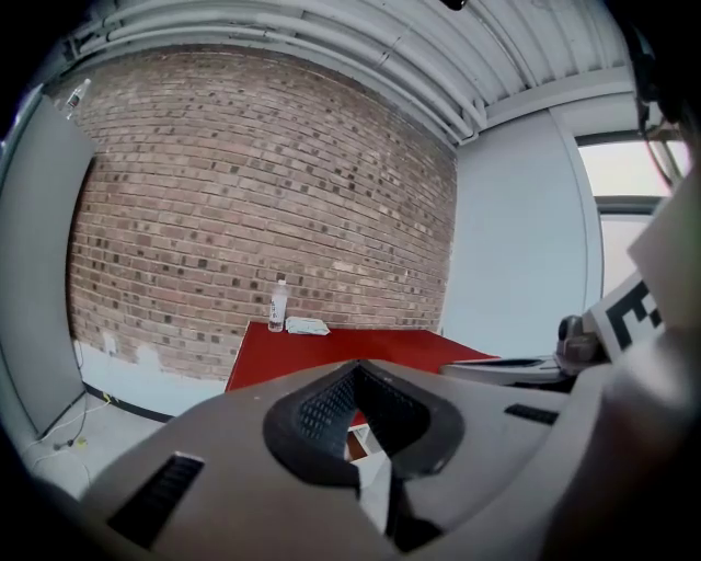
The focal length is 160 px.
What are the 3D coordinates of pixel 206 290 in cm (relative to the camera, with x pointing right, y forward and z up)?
(-67.3, 62.2, -4.8)

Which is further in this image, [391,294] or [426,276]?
[426,276]

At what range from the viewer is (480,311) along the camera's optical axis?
1046mm

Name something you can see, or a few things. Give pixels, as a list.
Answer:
- drawer (358, 442)

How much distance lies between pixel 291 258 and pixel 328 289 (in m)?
0.251

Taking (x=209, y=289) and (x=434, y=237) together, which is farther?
(x=434, y=237)

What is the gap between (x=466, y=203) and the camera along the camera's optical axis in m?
1.246

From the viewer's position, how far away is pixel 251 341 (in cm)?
51.9

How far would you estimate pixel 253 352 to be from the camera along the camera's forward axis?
0.455 metres

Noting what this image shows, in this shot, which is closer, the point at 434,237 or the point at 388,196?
the point at 388,196

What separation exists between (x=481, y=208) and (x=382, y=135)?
0.977 m

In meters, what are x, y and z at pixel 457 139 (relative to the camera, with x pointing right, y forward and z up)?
(0.977, 1.105, 1.311)

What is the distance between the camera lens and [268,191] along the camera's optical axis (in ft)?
2.290

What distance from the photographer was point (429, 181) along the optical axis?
3.793 ft

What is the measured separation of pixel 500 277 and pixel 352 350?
1.137 meters

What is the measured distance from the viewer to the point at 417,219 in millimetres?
1119

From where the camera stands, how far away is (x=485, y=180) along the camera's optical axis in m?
1.071

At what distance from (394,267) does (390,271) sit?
4.1cm
